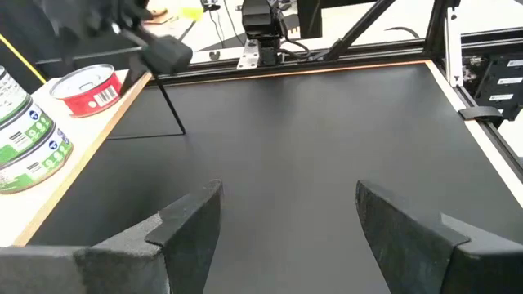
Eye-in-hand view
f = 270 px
<question>Q: Based on the wrist camera image, which vertical direction must the end effector shift to point directly at the tin at <86, 89>?</question>
<answer>up</answer>
<question>How distant is the green-white can at <24, 129> from the gripper fingertips? (in cm)</question>
<answer>27.4 centimetres</answer>
<question>Right or left: which way to slide the gripper toward the tin at <86, 89>?</question>
<answer>left</answer>
<question>By how much should the gripper move forward to bring its tips level with the tin at <86, 89>? (in cm)</question>
<answer>24.6 centimetres</answer>
